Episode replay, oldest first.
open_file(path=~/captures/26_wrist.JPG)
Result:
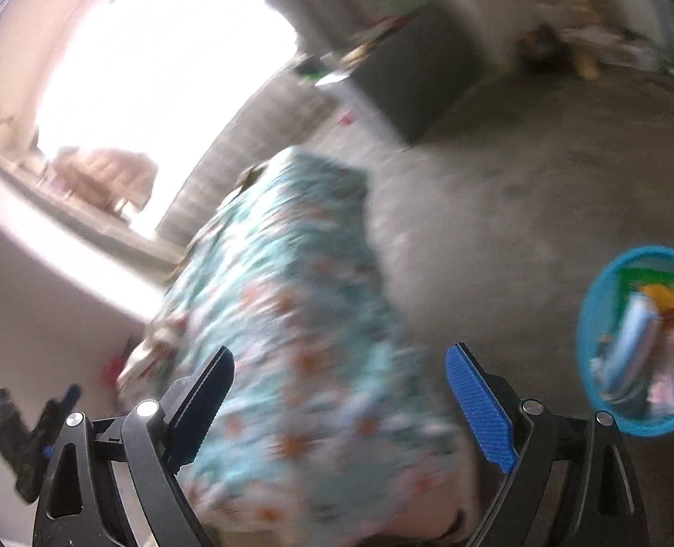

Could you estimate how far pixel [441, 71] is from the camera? The depth is 915 millimeters.
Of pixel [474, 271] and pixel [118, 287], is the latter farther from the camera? yep
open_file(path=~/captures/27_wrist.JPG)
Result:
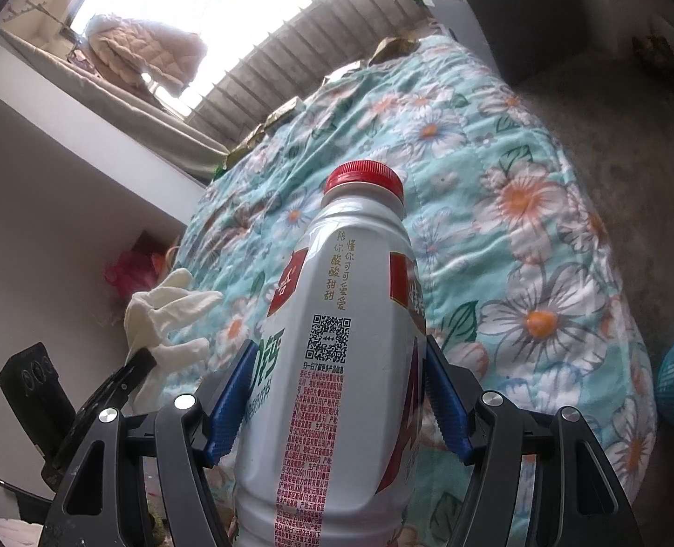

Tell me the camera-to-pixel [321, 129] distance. The camera is 314 millimeters from pixel [321, 129].
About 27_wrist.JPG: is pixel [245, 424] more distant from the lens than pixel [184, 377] nope
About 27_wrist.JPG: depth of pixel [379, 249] Around 99 millimeters.
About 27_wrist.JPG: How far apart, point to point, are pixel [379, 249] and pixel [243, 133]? Around 2524 millimeters.
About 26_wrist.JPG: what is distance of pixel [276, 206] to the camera Looks like 375 millimeters.
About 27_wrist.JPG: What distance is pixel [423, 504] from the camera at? It's roughly 103 millimeters from the lens.
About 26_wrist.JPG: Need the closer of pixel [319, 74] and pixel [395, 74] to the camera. Pixel [395, 74], I think.
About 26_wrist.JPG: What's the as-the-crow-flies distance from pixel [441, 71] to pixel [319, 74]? Looks like 745 millimeters.
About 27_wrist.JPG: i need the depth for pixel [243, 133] It's 2161 millimeters away.
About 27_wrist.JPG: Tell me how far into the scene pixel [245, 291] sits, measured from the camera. 278 millimeters or so.
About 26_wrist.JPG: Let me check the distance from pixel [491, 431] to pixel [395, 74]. Roughly 1172 millimeters.
